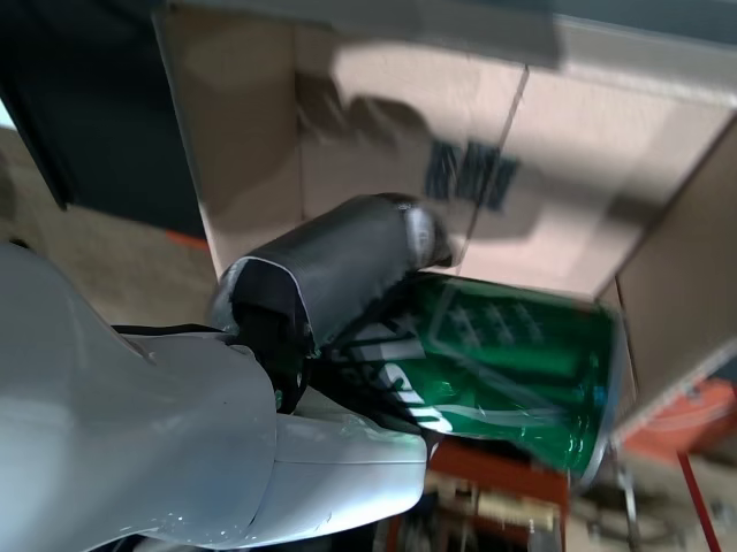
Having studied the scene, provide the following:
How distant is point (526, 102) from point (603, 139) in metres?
0.042

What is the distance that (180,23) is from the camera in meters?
0.145

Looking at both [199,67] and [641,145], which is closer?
[199,67]

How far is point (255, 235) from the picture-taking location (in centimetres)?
24.9

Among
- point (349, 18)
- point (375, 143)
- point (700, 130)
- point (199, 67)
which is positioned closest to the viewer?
point (349, 18)

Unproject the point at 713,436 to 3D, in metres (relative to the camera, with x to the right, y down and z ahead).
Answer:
(1.237, 0.571, 1.622)

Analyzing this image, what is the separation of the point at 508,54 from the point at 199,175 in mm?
124

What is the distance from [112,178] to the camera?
1.102 feet

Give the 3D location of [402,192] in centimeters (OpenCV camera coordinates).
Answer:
(1.9, -5.2, 27.4)

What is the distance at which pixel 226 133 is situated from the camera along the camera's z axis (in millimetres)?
192

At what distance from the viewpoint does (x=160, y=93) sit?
271 mm

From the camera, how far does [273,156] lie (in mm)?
243

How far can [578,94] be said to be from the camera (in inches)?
8.19

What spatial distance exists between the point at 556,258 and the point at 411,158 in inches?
4.30

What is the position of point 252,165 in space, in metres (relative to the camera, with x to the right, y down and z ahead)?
(-0.058, -0.056, 0.224)

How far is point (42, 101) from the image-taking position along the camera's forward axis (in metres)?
0.301

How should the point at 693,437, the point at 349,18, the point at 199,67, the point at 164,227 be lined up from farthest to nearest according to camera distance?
the point at 693,437 → the point at 164,227 → the point at 199,67 → the point at 349,18

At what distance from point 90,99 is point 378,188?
0.638 feet

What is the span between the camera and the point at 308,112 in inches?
9.95

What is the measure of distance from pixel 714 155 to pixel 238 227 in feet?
0.751

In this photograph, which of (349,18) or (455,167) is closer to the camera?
(349,18)

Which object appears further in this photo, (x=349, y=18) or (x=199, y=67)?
(x=199, y=67)

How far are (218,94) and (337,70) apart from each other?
0.077 m
